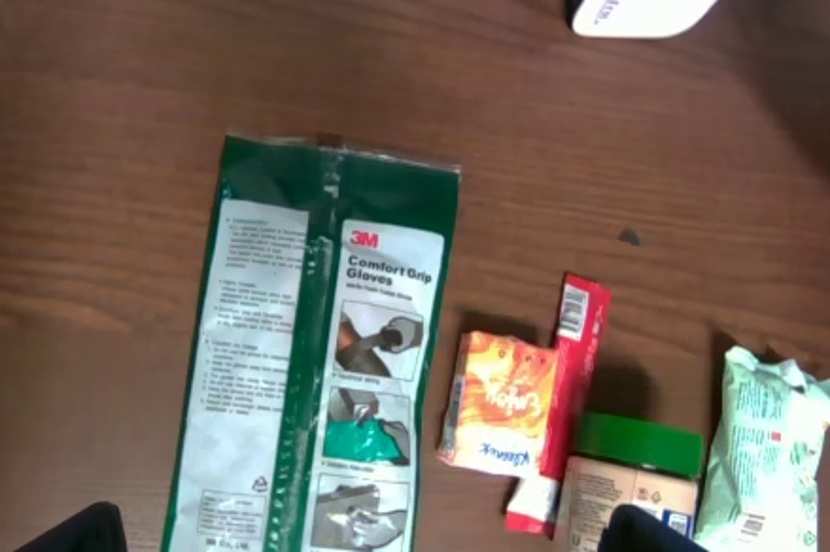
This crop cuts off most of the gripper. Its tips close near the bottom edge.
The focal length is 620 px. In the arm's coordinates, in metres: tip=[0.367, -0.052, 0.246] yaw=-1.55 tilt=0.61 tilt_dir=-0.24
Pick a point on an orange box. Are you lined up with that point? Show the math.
Orange box: pixel (494, 433)
Going straight down, the gripper lands at: (275, 443)
Error right in the image ≈ 0.117 m
Error up in the image ≈ 0.006 m
Image right, in the arm's axes = (cos(yaw), sin(yaw)) = (cos(-1.55), sin(-1.55)) = (0.021, -1.000)
Image up, in the arm's axes = (-sin(yaw), cos(yaw)) = (1.000, 0.021)
Move = error right × image right + error up × image up = 0.117 × (0.021, -1.000) + 0.006 × (1.000, 0.021) = (0.008, -0.117) m
Goal = tip + move = (0.367, -0.052) + (0.008, -0.117) = (0.375, -0.169) m
Distance to move = √(0.008² + (-0.117)²) = 0.117 m
Lined up (within 0.02 m)? 0.117 ≥ 0.02, so no
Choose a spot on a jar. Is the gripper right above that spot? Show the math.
Jar: pixel (638, 456)
Going straight down, the gripper lands at: (275, 443)
Error right in the image ≈ 0.180 m
Error up in the image ≈ -0.005 m
Image right, in the arm's axes = (cos(yaw), sin(yaw)) = (cos(-1.55), sin(-1.55)) = (0.021, -1.000)
Image up, in the arm's axes = (-sin(yaw), cos(yaw)) = (1.000, 0.021)
Move = error right × image right + error up × image up = 0.180 × (0.021, -1.000) + (-0.005) × (1.000, 0.021) = (-0.001, -0.180) m
Goal = tip + move = (0.367, -0.052) + (-0.001, -0.180) = (0.366, -0.232) m
Distance to move = √((-0.001)² + (-0.180)²) = 0.180 m
Lined up (within 0.02 m)? 0.180 ≥ 0.02, so no
